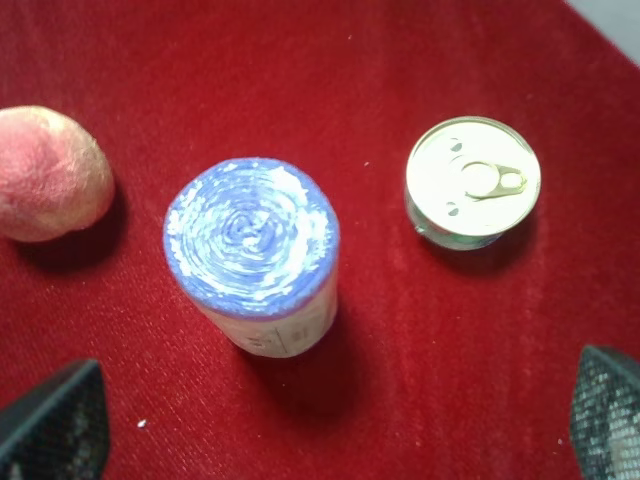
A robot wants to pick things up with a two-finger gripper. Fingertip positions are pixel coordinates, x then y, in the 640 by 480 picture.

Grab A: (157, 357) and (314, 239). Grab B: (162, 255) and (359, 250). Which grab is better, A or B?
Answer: B

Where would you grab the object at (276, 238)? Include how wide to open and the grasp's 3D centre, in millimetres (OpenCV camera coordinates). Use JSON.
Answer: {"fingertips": [[158, 294], [357, 221]], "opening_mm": 85, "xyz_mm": [-25, 7, 247]}

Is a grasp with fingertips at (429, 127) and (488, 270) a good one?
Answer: Yes

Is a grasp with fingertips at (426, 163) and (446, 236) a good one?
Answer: No

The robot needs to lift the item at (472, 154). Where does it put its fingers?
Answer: [[390, 159], [537, 232]]

